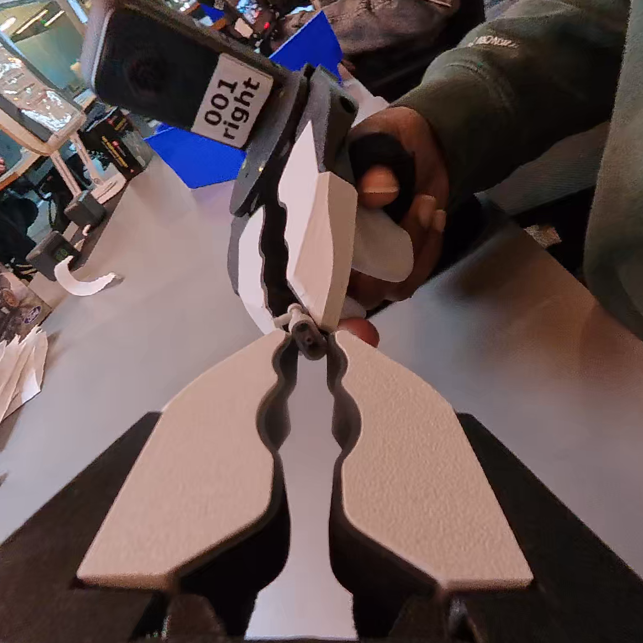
the spot at pixel [19, 514] depth ... 35 centimetres.
depth separation the spot at pixel [554, 159] to the spot at pixel [49, 375] ... 10 centimetres.
further back: the spot at pixel [1, 564] or the spot at pixel [530, 263] ... The spot at pixel [530, 263].
the spot at pixel [215, 228] camera distance ... 60 centimetres.
the spot at pixel [314, 173] distance from lens ... 17 centimetres.
